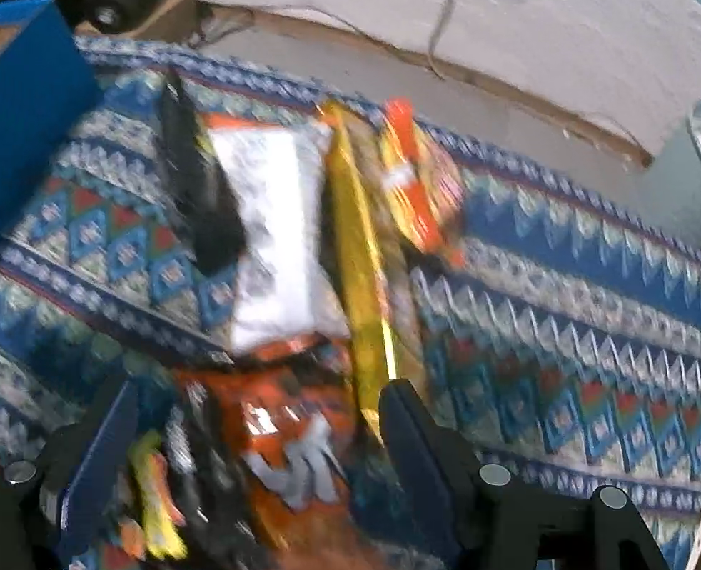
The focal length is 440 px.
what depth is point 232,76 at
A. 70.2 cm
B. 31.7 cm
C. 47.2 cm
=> B.
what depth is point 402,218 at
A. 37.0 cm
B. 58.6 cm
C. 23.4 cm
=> C.
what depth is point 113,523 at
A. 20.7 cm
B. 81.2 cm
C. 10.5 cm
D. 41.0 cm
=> A.
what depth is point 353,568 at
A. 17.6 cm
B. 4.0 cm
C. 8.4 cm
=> A.
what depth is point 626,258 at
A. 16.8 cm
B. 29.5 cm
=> B.
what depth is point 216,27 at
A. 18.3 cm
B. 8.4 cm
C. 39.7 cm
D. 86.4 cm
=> D.
